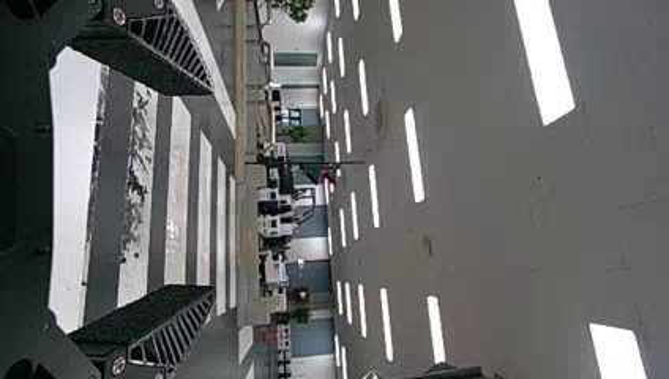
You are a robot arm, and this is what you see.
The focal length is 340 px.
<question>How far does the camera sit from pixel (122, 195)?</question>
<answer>2.181m</answer>
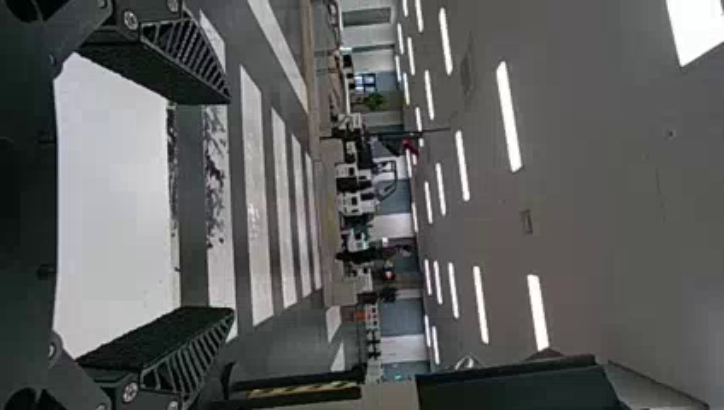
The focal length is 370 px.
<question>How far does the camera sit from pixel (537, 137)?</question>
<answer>3.638m</answer>
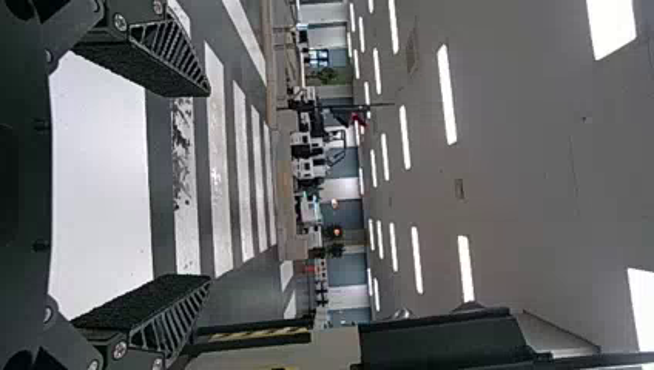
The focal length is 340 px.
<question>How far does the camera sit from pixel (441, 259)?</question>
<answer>5.020m</answer>
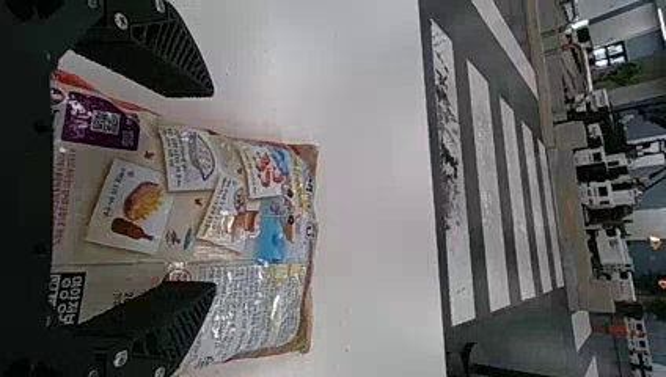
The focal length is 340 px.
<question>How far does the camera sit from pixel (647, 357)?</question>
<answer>10.073m</answer>
